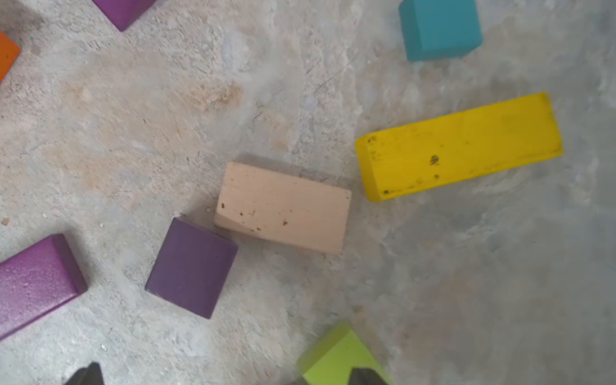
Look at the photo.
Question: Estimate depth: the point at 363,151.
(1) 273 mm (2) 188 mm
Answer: 2

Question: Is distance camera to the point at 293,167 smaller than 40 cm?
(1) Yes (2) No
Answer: 1

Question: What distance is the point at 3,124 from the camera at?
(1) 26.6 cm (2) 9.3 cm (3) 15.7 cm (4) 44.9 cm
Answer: 3

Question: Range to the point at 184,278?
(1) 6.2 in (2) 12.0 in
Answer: 1

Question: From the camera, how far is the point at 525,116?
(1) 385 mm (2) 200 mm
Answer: 2

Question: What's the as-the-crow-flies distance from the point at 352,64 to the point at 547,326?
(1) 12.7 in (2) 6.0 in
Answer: 2

